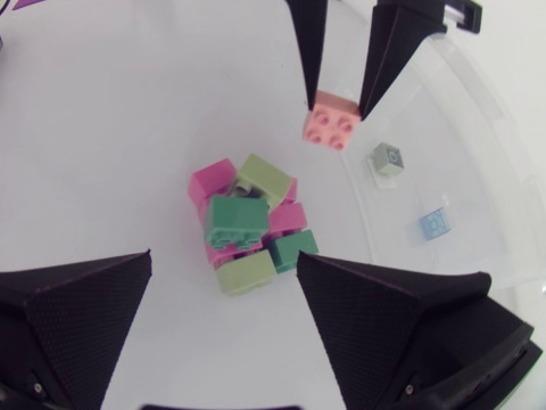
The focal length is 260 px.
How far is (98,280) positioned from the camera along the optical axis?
5.8 cm

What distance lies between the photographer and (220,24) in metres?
0.318

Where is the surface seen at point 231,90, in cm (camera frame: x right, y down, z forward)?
(-4.2, -12.6, 26.2)

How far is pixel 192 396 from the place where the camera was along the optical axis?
0.140 meters

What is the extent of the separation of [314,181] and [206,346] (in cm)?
17.7

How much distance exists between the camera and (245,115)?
0.832 ft

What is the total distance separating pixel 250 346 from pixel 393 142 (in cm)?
32.3

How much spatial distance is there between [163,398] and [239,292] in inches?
3.85

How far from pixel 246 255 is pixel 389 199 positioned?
204 mm

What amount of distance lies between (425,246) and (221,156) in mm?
273

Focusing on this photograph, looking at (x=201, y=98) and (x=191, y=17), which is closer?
(x=201, y=98)

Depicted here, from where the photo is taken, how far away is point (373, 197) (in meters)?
0.280

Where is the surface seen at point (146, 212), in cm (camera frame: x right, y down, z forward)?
(-9.5, 0.6, 17.8)

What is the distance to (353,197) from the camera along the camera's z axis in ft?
0.875

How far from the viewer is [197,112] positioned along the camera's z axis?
23.3 centimetres

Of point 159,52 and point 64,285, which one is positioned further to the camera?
point 159,52

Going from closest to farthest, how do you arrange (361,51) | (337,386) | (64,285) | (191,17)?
(64,285) < (337,386) < (191,17) < (361,51)

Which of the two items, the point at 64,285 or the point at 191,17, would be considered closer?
the point at 64,285

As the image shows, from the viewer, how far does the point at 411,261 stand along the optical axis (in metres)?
0.269

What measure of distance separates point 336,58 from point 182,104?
304 millimetres

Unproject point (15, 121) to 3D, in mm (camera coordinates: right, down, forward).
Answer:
(-249, -82, 148)

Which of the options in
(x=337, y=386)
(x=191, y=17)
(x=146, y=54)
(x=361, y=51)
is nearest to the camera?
(x=337, y=386)

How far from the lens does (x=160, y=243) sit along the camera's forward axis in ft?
0.572
